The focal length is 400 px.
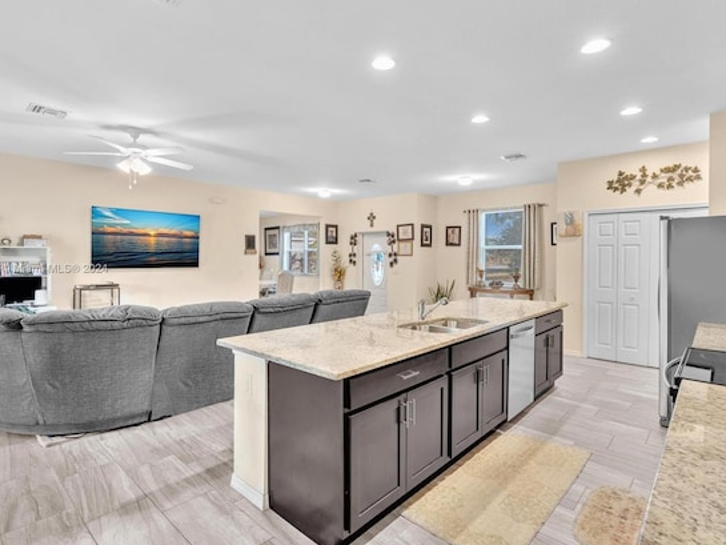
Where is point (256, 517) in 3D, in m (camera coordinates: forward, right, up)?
(2.09, -0.55, -1.27)

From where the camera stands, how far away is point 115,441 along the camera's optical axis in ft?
9.60

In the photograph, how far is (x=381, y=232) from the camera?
8.29m

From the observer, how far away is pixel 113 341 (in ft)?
9.75

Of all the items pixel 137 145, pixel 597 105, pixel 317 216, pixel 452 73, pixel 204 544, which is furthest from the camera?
pixel 317 216

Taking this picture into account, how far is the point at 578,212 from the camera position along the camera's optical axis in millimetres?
5266

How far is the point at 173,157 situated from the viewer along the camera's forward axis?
5.22m

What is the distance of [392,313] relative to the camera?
346 cm

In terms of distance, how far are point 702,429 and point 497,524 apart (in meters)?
1.38

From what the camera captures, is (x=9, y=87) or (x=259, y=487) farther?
(x=9, y=87)

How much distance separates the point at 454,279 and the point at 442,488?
5.71 meters

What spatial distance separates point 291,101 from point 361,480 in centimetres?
286

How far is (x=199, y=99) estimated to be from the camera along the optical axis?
10.7ft

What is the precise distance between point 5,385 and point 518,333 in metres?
3.87

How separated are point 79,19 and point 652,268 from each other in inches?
230

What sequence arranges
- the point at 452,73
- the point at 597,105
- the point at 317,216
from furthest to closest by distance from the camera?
1. the point at 317,216
2. the point at 597,105
3. the point at 452,73

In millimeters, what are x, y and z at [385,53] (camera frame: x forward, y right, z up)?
(2549, 145, 1390)

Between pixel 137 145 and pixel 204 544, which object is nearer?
pixel 204 544

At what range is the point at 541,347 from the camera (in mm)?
3716

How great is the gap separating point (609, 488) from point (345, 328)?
183cm

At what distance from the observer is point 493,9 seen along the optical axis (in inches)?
82.7

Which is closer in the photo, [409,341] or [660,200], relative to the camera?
[409,341]

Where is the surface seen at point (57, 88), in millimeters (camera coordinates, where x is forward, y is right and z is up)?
(3040, -2309, 1392)
